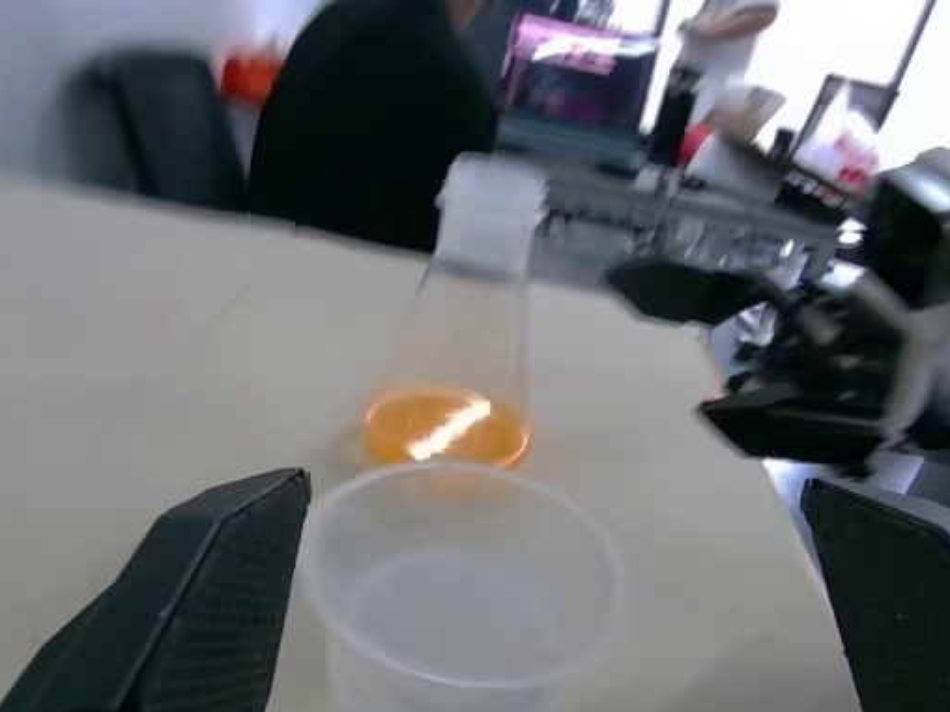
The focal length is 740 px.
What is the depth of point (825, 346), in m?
0.284
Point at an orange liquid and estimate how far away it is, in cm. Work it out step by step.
Pixel: (395, 438)
Endpoints: (365, 424), (527, 429)
Span in the image = √((527 − 365)² + (429 − 424)²) = 162 px
Actual span ≈ 8.8 cm
Depth = focal length × actual span / span in the image = 740 × 8.8 / 162 = 40.2 cm
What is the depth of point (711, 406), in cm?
27.5
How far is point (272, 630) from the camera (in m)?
0.087
